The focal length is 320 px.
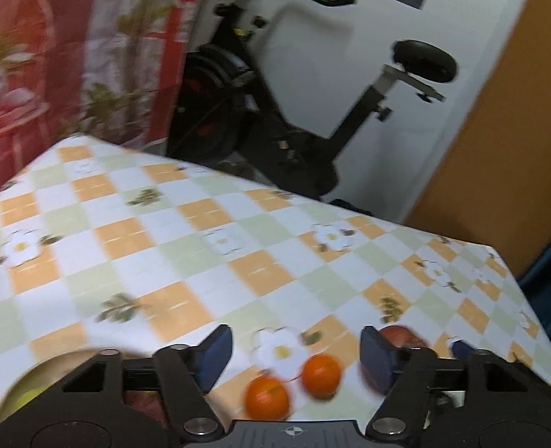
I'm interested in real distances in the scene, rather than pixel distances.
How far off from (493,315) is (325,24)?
3.706 ft

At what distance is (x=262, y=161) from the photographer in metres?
1.12

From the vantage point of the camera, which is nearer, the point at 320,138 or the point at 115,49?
the point at 115,49

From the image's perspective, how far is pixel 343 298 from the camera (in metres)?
0.34

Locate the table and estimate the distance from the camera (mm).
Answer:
(215, 245), 347 mm

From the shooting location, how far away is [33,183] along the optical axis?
0.33 metres

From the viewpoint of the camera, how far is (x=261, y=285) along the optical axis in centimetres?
32.0

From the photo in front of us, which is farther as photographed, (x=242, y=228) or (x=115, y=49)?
(x=115, y=49)

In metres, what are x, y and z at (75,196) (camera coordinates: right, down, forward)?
(-0.246, -0.040, 0.337)

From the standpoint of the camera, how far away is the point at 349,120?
0.91 m

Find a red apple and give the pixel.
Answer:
(399,338)

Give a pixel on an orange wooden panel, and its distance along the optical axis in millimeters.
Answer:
(514, 137), 470 millimeters

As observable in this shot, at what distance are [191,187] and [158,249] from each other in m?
0.13

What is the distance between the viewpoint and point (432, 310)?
0.36 meters

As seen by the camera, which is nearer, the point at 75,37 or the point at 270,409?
the point at 270,409

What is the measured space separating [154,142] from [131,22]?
46.4cm

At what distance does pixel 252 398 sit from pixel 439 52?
2.710 ft

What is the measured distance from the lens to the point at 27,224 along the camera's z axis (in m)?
0.28

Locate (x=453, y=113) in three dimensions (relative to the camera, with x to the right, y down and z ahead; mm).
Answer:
(638, -422, 990)

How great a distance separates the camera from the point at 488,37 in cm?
79.7
